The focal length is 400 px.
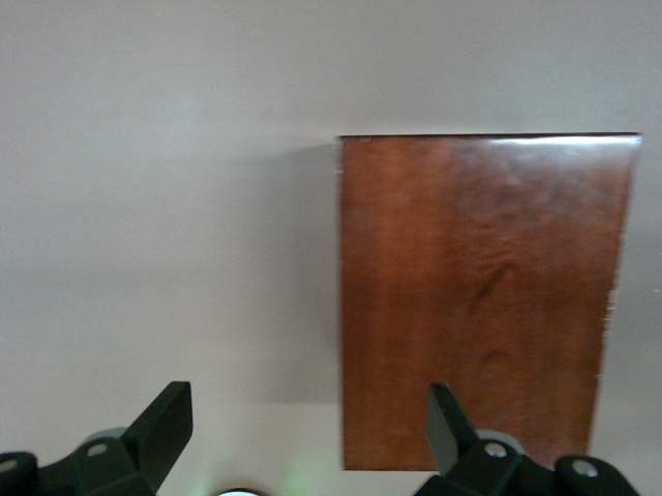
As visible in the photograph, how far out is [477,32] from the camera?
20.07 inches

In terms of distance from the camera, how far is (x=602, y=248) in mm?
357

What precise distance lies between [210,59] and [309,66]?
133mm

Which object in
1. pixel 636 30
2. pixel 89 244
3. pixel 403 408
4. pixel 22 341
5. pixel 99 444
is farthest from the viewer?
pixel 22 341

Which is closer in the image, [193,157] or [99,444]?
[99,444]

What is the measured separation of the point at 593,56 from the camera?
1.681 feet

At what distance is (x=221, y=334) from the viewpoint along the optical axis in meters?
0.625

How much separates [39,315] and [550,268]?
72.1cm

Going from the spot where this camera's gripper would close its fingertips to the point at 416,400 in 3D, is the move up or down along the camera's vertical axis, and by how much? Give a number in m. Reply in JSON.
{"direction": "down", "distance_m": 0.086}

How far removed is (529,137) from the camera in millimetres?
339

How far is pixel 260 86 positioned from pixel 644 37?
0.496 meters

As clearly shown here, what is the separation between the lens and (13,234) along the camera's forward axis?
23.57 inches

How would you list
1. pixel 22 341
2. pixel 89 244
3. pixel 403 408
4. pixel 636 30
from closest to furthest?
pixel 403 408
pixel 636 30
pixel 89 244
pixel 22 341

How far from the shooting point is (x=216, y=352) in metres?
0.633

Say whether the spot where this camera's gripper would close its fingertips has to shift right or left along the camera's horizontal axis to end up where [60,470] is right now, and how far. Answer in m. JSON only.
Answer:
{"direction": "left", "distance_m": 0.060}

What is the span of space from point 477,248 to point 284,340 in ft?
1.185

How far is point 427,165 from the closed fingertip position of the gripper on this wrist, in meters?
0.245

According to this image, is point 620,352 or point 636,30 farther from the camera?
point 620,352

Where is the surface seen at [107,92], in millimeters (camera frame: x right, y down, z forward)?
(-312, -220, 545)

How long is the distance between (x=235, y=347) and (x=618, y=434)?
2.063ft

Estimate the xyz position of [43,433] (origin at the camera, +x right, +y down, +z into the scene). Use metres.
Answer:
(-0.498, 0.311, 0.682)

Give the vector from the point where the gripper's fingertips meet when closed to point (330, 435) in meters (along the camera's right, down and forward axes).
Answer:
(0.004, 0.242, 0.498)

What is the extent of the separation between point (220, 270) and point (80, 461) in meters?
0.512

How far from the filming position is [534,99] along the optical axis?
0.526 meters

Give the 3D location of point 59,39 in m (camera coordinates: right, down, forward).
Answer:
(-0.367, -0.284, 0.531)

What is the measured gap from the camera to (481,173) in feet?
1.134

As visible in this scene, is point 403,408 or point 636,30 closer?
point 403,408
